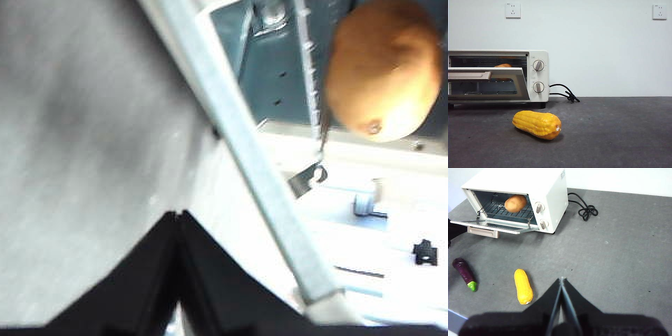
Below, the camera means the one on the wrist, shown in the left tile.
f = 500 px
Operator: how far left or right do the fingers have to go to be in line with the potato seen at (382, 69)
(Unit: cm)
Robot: Right by 10.4 centimetres
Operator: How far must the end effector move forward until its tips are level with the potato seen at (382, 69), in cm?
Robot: 14.6 centimetres
